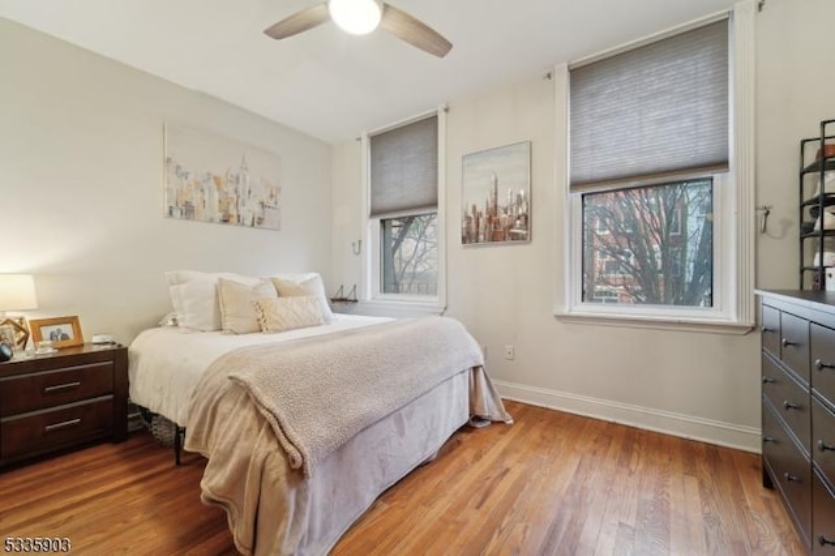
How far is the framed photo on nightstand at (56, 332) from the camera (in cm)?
219.3
